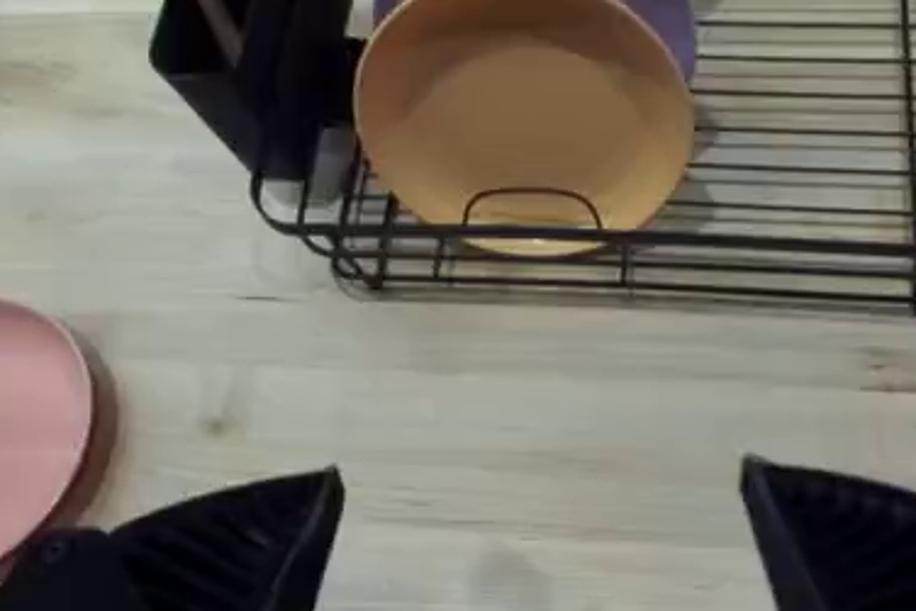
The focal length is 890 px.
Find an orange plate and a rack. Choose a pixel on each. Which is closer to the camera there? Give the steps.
Orange plate: at (522, 88), depth ≈ 46.4 cm
Rack: at (873, 193), depth ≈ 53.2 cm
Compare the depths: 46.4 < 53.2
Answer: orange plate
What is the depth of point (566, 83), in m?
0.459
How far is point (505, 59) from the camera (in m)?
0.452
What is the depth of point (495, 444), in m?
0.502
